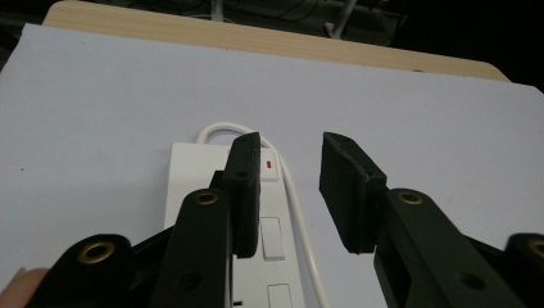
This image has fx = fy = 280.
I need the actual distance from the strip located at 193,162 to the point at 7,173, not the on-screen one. ~12.5 centimetres.
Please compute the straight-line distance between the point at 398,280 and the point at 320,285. ~12.7 centimetres.
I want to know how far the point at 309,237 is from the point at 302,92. ~17.4 centimetres.
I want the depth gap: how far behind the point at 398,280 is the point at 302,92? ~26.1 centimetres.
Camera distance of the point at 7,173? ~19.0 centimetres.
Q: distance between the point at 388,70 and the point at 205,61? ~26.9 centimetres.
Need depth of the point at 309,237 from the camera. ~22.3 centimetres.
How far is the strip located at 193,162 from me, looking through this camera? ~20.6 centimetres.
